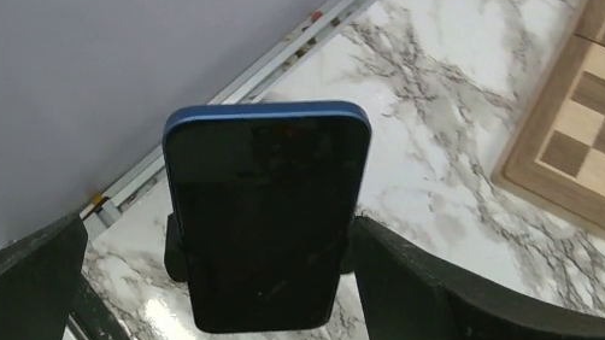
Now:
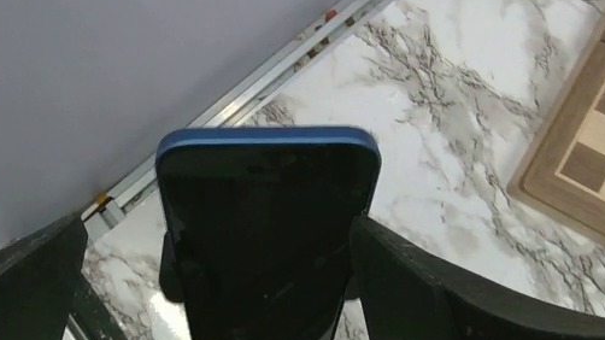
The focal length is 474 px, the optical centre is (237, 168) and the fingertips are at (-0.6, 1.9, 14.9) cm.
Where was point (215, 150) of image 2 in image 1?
[221, 125]
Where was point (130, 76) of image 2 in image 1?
[126, 75]
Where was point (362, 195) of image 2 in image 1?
[354, 169]
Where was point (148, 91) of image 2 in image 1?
[143, 89]
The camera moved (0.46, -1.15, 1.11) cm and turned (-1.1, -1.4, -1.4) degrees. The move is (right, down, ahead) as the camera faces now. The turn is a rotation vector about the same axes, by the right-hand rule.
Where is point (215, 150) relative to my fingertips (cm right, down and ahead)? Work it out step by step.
Same point in image 1: (221, 125)
Lens distortion: small
Corrected for the turn = (221, 125) rotated by (1.1, 1.4, 1.4) degrees = (234, 116)
Parallax in y = 116 - 150 = -34 px
Pixels from centre = 116 - 168 = -52 px
Depth = (focal length × move down - pixels from centre × move ahead) / parallax = (474 × (-1.15) - (-52) × 1.11) / (-34) = (-545.1 - (-57.72)) / (-34) = -487.38 / (-34) = 14.3 cm
Right of the camera = (x - centre x) × depth / focal length = (215 - 237) × 14.3 / 474 = -0.7 cm
Down from the camera = (y - centre y) × depth / focal length = (150 - 168) × 14.3 / 474 = -0.5 cm
From the fingertips = (right, down, depth) - fingertips = (-0.7, -0.5, 14.3) - (-0.6, 1.9, 14.9) = (-0.1, -2.4, -0.6) cm
Between the fingers? no
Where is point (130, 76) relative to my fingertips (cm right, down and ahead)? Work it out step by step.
Same point in image 1: (126, 75)
Lens distortion: small
Corrected for the turn = (126, 75) rotated by (1.1, 1.4, 1.4) degrees = (140, 63)
Parallax in y = 63 - 76 = -13 px
Pixels from centre = 63 - 168 = -105 px
Depth = (focal length × move down - pixels from centre × move ahead) / parallax = (474 × (-1.15) - (-105) × 1.11) / (-13) = (-545.1 - (-116.55)) / (-13) = -428.55 / (-13) = 33.0 cm
Right of the camera = (x - centre x) × depth / focal length = (130 - 237) × 33.0 / 474 = -7.4 cm
Down from the camera = (y - centre y) × depth / focal length = (76 - 168) × 33.0 / 474 = -6.4 cm
From the fingertips = (right, down, depth) - fingertips = (-7.4, -6.4, 33.0) - (-0.6, 1.9, 14.9) = (-6.8, -8.3, 18.1) cm
Between the fingers? no
